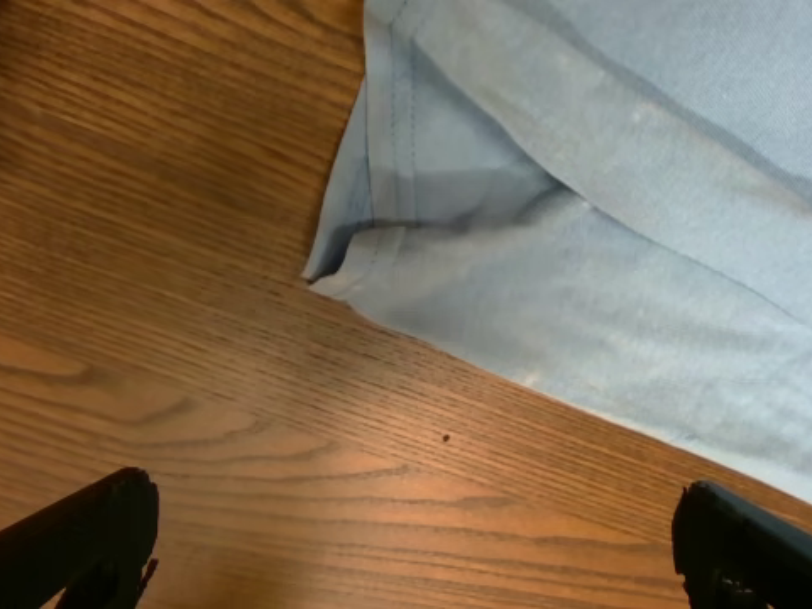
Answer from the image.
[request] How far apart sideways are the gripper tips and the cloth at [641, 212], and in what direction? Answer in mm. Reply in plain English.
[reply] The horizontal offset in the image from the tool tip to the cloth at [641, 212] is 75 millimetres right.
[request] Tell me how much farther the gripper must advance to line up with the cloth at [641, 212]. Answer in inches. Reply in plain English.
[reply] Projected onto the approach axis, the distance from the fingertips to the cloth at [641, 212] comes to 4.2 inches.
